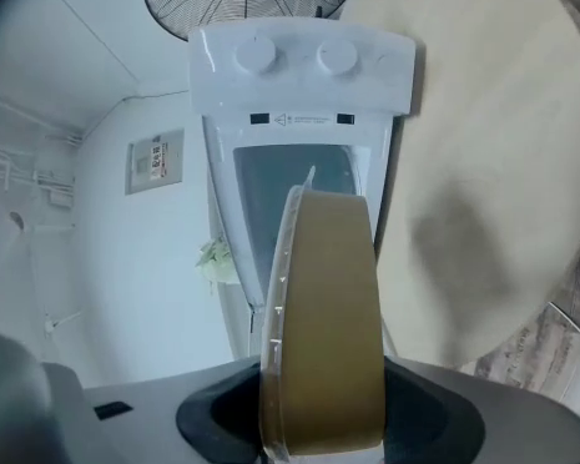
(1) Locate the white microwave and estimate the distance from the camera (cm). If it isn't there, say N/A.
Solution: (301, 105), 20.9 centimeters
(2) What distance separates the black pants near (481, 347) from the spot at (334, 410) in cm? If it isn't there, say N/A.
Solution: N/A
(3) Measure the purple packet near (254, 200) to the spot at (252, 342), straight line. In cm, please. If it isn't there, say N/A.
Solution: N/A
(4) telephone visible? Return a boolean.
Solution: False
